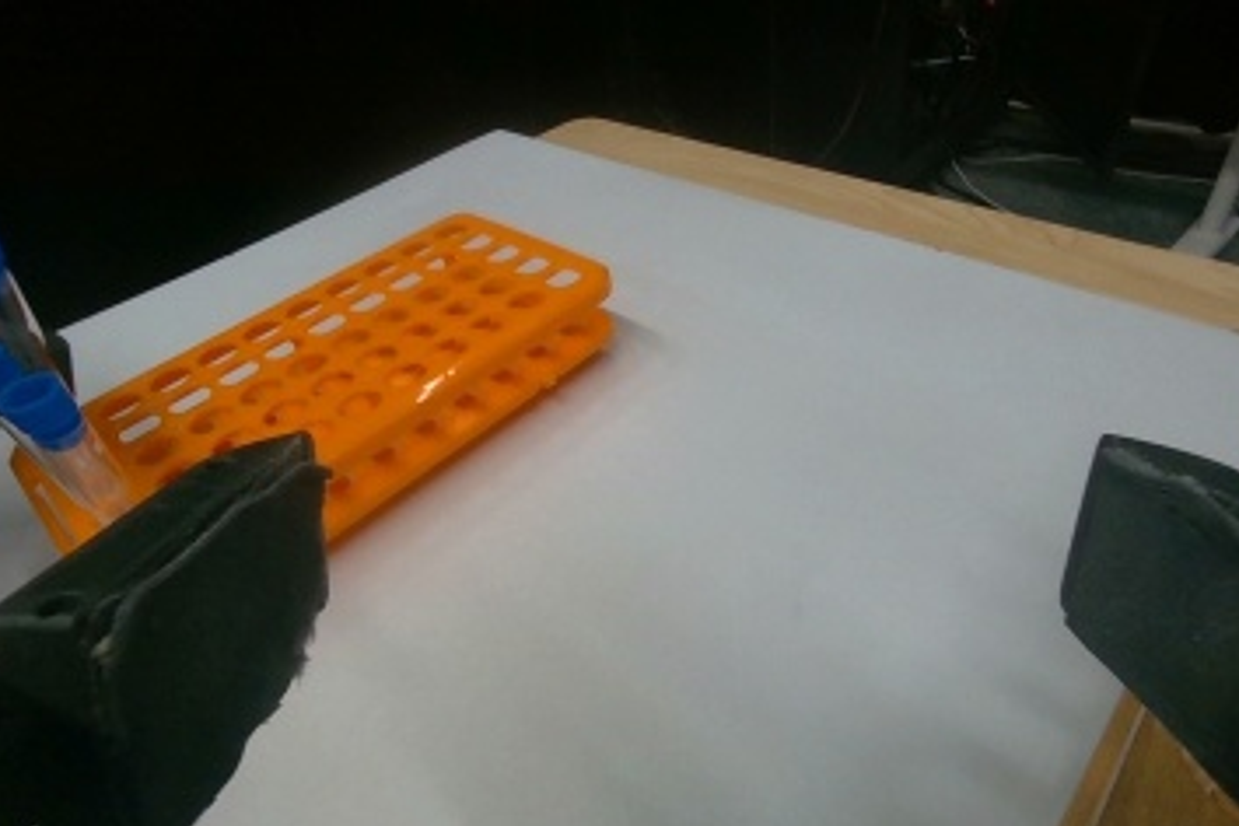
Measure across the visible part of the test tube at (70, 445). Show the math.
Real span ≈ 1.8 cm
Endpoints: (42, 466), (90, 431)
Span in pixels = √((90 − 42)² + (466 − 431)²) = 59 px
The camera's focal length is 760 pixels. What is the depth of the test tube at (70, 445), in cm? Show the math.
Depth = focal length × real span / span in pixels = 760 × 1.8 / 59 = 23.2 cm
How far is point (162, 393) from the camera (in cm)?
32.6
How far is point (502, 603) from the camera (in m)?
0.281
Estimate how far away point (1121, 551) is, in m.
0.077
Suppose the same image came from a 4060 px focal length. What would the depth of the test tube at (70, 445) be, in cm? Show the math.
Depth = focal length × real span / span in pixels = 4060 × 1.8 / 59 = 123.9 cm
